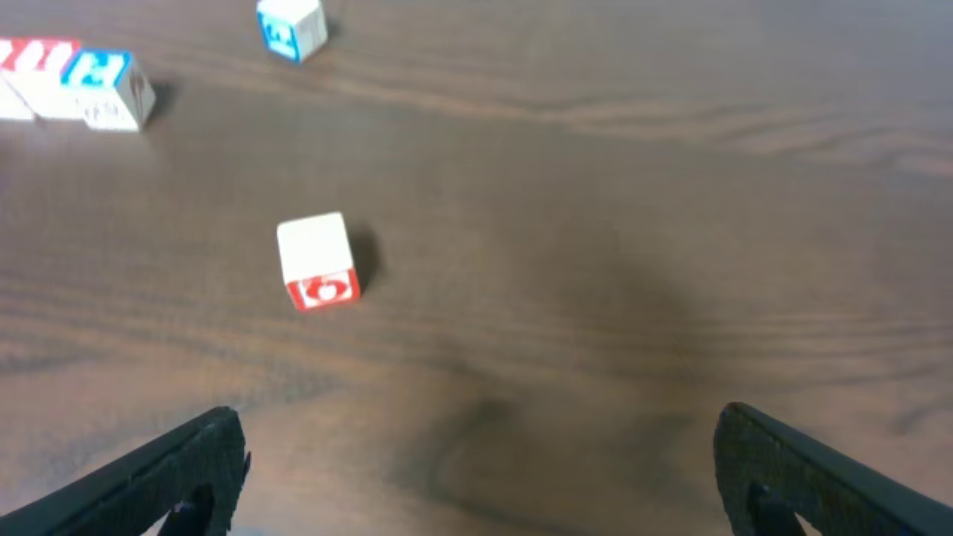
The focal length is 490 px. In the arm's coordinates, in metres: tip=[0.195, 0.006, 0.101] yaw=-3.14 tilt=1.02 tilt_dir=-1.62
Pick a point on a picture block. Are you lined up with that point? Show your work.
Picture block: at (104, 79)
Where the gripper would land if it went straight down: (450, 513)
Gap right in the picture ≈ -0.195 m
Gap up in the picture ≈ 0.201 m
Picture right, in the arm's axes = (cos(yaw), sin(yaw)) = (cos(-3.14), sin(-3.14)) = (-1.000, -0.002)
Picture up, in the arm's axes = (-sin(yaw), cos(yaw)) = (0.002, -1.000)
Move = gap right * picture right + gap up * picture up = -0.195 * (-1.000, -0.002) + 0.201 * (0.002, -1.000) = (0.195, -0.201) m
New position = tip + move = (0.195, 0.006) + (0.195, -0.201) = (0.390, -0.195) m
Distance to move = sqrt(0.195^2 + (-0.201)^2) = 0.280 m
Lined up (within 0.02 m)? 0.280 >= 0.02, so no
